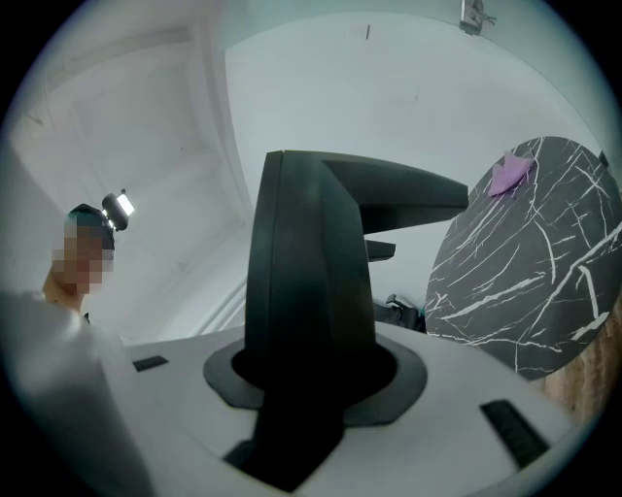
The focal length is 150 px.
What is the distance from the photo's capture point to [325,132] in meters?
0.731

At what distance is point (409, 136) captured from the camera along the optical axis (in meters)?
0.522

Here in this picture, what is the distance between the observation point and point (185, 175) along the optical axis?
1437 millimetres

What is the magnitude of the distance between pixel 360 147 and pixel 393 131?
19.4 cm

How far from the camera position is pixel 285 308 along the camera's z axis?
2.40 inches

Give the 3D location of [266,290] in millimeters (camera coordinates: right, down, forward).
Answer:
(-20, 20, 62)

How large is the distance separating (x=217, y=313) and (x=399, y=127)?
196.6 cm

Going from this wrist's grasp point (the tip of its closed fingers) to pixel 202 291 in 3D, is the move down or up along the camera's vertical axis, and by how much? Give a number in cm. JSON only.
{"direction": "down", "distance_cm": 58.0}

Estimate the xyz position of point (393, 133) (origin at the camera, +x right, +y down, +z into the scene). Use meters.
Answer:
(0.388, -0.547, 0.556)

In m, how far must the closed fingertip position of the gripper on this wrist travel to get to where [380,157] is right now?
0.861

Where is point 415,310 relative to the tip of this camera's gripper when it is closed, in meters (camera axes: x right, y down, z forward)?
(0.886, 0.497, 0.945)

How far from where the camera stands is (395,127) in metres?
0.532

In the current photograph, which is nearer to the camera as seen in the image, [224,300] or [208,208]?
[224,300]

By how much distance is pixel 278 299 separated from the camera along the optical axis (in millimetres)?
62

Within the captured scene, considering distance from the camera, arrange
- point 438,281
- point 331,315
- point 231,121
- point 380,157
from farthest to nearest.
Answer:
point 231,121 → point 380,157 → point 438,281 → point 331,315

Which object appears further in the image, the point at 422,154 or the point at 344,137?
the point at 344,137

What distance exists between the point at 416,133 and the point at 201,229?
2669mm

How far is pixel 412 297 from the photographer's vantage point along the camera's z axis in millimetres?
1218

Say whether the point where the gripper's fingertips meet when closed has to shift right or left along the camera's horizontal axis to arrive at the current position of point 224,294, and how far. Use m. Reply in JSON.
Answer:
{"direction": "left", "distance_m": 0.887}

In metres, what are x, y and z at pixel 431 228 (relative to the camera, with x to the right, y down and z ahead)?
(0.713, -0.105, 0.736)

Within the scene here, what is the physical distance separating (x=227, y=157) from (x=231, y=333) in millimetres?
2184

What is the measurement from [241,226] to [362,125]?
2.570 meters

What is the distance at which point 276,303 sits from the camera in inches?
2.40

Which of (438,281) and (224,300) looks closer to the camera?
(438,281)

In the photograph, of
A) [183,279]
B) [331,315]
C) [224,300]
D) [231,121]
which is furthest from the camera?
[183,279]

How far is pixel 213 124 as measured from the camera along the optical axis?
4.060 ft

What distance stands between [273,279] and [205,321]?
163.9cm
